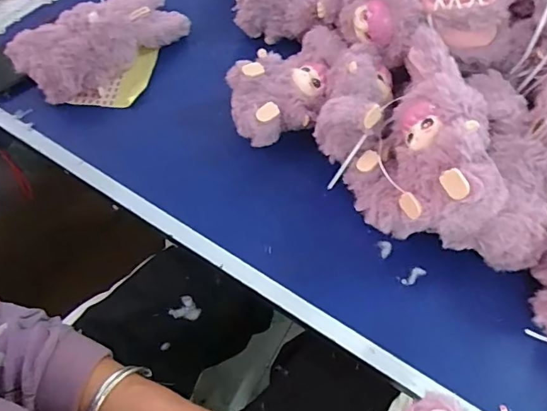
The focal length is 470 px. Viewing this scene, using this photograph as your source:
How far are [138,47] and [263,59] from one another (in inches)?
7.42

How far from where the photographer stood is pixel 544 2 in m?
0.46

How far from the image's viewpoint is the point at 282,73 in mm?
556

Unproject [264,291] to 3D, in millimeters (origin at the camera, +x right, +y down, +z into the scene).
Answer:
(-8, 86, 472)

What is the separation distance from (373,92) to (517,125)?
15.1 cm

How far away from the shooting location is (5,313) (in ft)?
1.43

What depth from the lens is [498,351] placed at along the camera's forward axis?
1.462ft

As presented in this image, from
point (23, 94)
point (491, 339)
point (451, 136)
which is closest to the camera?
point (451, 136)

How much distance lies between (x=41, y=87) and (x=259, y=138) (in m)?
0.28

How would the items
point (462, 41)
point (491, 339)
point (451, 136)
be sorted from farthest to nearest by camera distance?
point (462, 41), point (491, 339), point (451, 136)

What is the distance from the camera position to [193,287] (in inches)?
21.78

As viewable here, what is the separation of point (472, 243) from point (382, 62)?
0.23 m

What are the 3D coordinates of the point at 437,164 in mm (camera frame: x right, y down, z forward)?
(146, -36, 416)

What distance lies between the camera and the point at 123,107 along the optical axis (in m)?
0.59

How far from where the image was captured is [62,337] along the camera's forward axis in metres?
0.43

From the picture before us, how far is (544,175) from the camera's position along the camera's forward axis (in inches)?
17.98

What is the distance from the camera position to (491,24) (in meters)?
0.48

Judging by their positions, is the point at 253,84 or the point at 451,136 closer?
the point at 451,136

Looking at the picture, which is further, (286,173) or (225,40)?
(225,40)

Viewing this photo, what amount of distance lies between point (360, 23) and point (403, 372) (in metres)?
0.38

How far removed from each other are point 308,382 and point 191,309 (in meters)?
0.16

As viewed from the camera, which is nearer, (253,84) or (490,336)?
(490,336)

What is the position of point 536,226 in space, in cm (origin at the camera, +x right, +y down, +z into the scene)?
(24.4, 1.9, 43.4)
